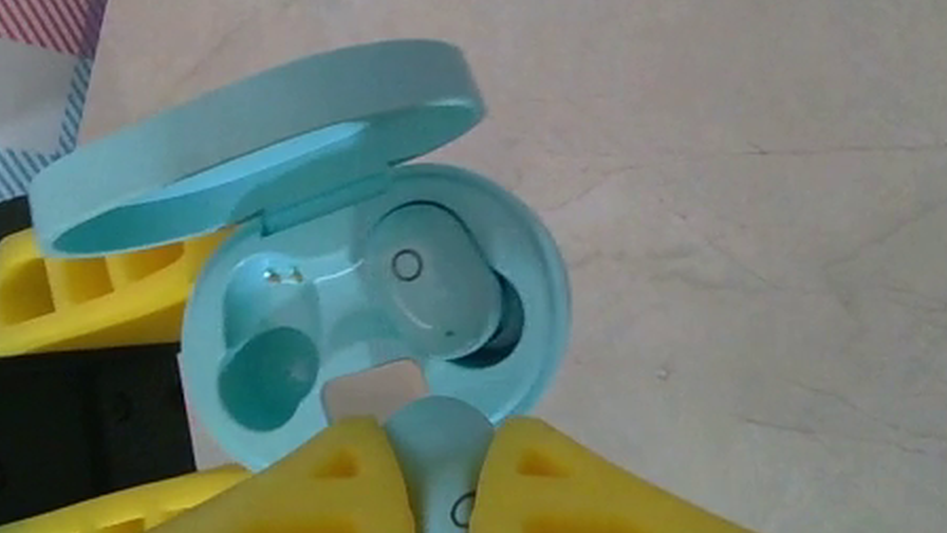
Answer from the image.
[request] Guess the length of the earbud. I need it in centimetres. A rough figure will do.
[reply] 2
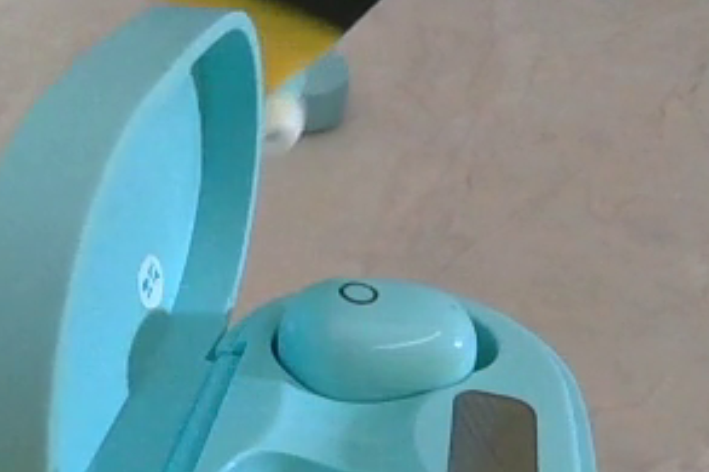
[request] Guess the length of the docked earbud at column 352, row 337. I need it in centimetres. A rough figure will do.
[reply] 2
